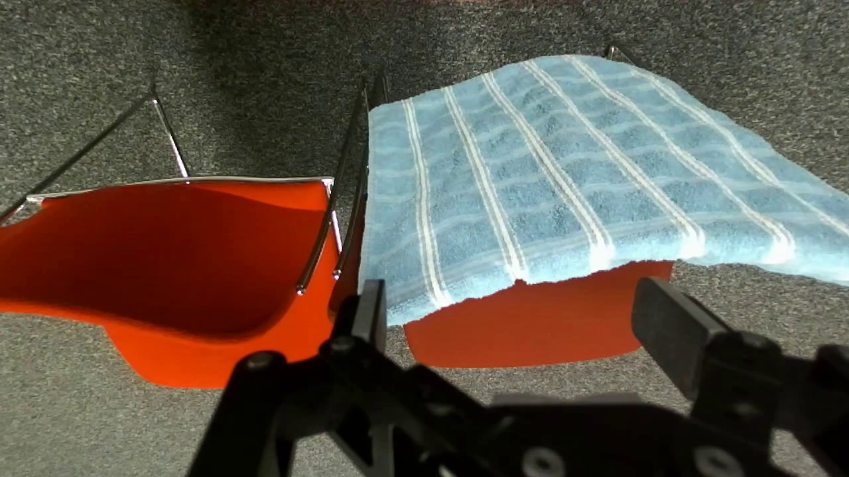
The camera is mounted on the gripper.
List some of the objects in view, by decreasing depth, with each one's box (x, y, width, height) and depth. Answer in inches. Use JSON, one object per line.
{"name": "red plastic chair", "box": [330, 210, 343, 158], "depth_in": 30.3}
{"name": "red plastic chair", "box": [0, 90, 342, 298], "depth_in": 17.3}

